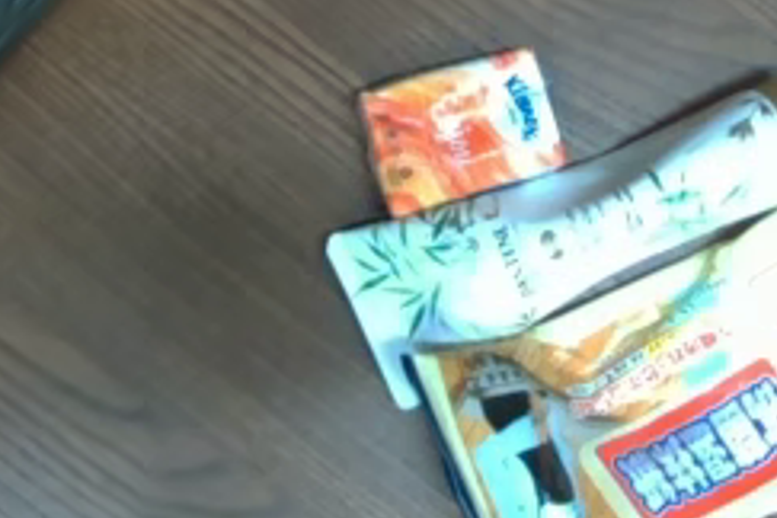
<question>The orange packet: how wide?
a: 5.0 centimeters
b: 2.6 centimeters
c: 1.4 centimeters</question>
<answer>a</answer>
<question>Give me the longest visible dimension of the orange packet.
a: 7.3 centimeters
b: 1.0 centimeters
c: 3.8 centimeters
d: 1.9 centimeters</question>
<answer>a</answer>
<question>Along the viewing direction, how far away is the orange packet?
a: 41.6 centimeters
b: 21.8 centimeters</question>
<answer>a</answer>
